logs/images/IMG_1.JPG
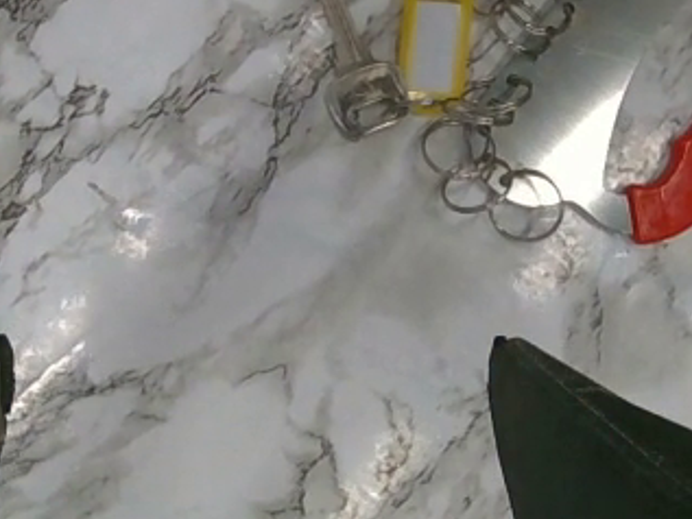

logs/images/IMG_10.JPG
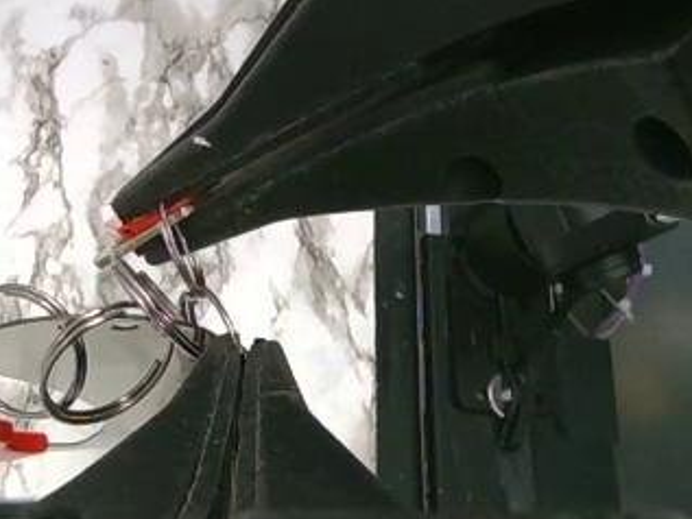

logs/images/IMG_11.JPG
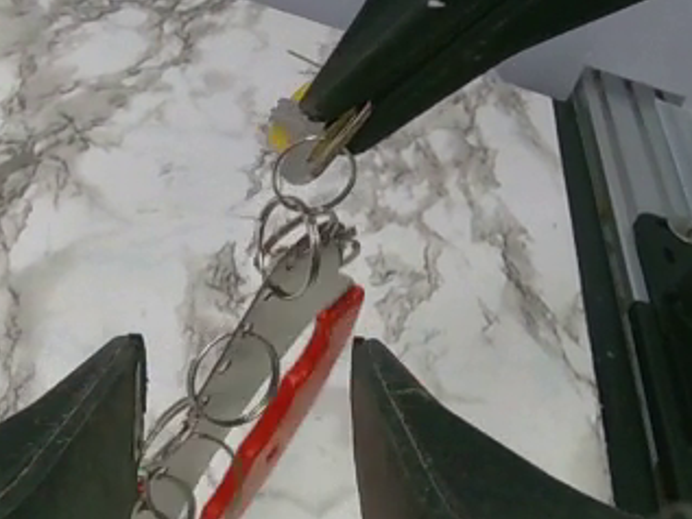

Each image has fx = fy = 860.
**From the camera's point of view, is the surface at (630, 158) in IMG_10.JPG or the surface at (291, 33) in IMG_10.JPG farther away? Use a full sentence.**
Between the surface at (630, 158) in IMG_10.JPG and the surface at (291, 33) in IMG_10.JPG, the one that lies farther from the camera is the surface at (291, 33) in IMG_10.JPG.

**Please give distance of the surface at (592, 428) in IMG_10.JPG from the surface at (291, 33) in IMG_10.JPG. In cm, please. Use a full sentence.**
Between the surface at (592, 428) in IMG_10.JPG and the surface at (291, 33) in IMG_10.JPG, the distance is 47.2 centimeters.

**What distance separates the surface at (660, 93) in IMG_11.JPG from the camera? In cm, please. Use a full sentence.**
The depth at the surface at (660, 93) in IMG_11.JPG is 76.4 centimeters.

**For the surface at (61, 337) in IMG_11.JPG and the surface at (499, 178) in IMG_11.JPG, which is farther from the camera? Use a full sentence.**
Of the surface at (61, 337) in IMG_11.JPG and the surface at (499, 178) in IMG_11.JPG, the one with the larger depth is the surface at (499, 178) in IMG_11.JPG.

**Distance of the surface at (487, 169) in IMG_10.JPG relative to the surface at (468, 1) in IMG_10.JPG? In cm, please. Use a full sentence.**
distance from the surface at (468, 1) in IMG_10.JPG to the surface at (487, 169) in IMG_10.JPG is roughly 2.7 centimeters

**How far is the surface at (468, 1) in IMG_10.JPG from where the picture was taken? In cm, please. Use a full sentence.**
The surface at (468, 1) in IMG_10.JPG sits 9.5 centimeters from the camera.

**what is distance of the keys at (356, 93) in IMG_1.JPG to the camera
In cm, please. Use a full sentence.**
The keys at (356, 93) in IMG_1.JPG is at a depth of 27.5 centimeters.

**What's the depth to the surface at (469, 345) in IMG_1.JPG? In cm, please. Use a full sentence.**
The surface at (469, 345) in IMG_1.JPG sits 28.3 centimeters from the camera.

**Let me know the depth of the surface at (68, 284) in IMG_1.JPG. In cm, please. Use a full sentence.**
The distance between the lens and the surface at (68, 284) in IMG_1.JPG is 26.3 centimeters.

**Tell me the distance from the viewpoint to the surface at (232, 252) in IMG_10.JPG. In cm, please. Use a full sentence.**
Along the camera's viewing axis, the surface at (232, 252) in IMG_10.JPG is 49.4 centimeters out.

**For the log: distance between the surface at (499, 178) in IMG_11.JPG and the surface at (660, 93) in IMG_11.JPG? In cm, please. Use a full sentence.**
Measured in 3D, the distance from the surface at (499, 178) in IMG_11.JPG to the surface at (660, 93) in IMG_11.JPG is 25.7 centimeters.

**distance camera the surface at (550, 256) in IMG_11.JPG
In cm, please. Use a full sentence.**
The depth of the surface at (550, 256) in IMG_11.JPG is 54.3 centimeters.

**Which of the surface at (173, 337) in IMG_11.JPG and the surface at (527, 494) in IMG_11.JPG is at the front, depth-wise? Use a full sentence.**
Between the surface at (173, 337) in IMG_11.JPG and the surface at (527, 494) in IMG_11.JPG, the one more in the foreground is the surface at (527, 494) in IMG_11.JPG.

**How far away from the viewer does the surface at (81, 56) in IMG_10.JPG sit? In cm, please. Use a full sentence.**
The picture puts the surface at (81, 56) in IMG_10.JPG at a depth of 49.9 centimeters.

